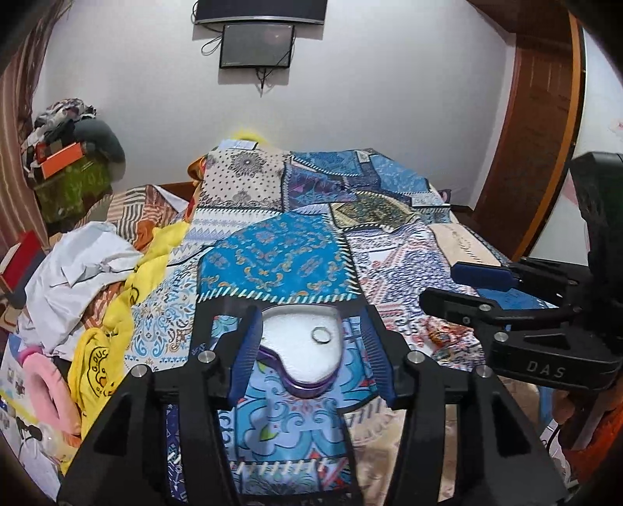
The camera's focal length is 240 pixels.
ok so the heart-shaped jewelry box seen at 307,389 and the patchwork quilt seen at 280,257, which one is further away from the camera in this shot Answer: the patchwork quilt
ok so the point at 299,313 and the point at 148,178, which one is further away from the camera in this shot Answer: the point at 148,178
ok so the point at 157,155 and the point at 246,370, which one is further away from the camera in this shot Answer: the point at 157,155
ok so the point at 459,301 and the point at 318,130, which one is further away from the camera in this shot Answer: the point at 318,130
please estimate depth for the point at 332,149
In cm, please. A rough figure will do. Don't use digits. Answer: one hundred forty-eight centimetres
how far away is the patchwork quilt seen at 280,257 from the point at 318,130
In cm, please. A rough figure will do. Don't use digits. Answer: one hundred twenty-nine centimetres
